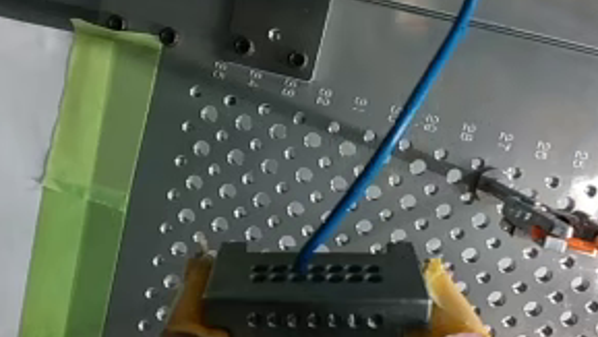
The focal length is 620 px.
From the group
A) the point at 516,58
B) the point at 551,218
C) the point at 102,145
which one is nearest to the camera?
the point at 551,218

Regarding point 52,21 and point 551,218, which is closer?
point 551,218

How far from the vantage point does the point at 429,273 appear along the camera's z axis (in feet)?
0.42

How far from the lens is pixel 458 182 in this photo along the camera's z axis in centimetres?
33.8

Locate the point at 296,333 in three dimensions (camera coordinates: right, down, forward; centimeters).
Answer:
(0.0, 3.1, 11.5)

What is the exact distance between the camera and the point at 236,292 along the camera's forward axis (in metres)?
0.12

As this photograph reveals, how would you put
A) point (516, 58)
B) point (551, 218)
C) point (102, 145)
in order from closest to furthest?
point (551, 218) < point (516, 58) < point (102, 145)

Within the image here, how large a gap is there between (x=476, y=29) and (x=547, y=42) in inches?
1.45

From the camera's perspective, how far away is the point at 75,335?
36.9 cm

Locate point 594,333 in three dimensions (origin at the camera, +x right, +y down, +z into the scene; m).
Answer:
(0.162, 0.091, 0.337)

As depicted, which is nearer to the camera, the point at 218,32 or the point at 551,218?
the point at 551,218

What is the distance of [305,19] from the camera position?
0.34m

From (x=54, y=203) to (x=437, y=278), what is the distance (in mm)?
290

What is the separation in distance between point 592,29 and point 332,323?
275 millimetres

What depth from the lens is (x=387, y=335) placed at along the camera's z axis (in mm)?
113

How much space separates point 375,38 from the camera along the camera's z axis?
1.103ft

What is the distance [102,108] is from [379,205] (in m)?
0.17

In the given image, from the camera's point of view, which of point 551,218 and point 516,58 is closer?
point 551,218

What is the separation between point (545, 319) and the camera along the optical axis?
339 millimetres

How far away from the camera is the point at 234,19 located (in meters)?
0.34

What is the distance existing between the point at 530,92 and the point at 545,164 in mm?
39

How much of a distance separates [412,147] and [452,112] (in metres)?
0.03

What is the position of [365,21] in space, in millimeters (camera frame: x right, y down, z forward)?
(35, -78, 336)
